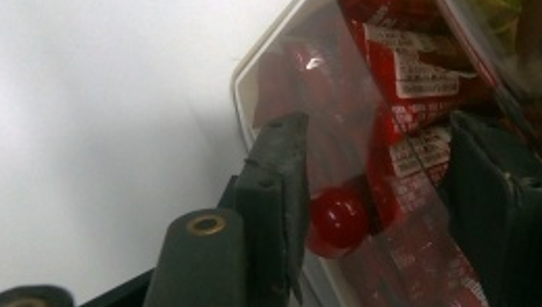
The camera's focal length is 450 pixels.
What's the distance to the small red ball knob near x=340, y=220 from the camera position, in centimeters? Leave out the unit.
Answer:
9
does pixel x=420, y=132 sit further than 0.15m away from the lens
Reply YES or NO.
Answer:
NO
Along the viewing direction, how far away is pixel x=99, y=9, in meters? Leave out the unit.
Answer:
0.18
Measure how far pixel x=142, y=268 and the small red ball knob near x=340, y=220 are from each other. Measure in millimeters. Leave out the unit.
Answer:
75
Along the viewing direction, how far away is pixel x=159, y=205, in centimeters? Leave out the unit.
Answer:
15
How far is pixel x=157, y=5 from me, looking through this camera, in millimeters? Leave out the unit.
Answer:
193
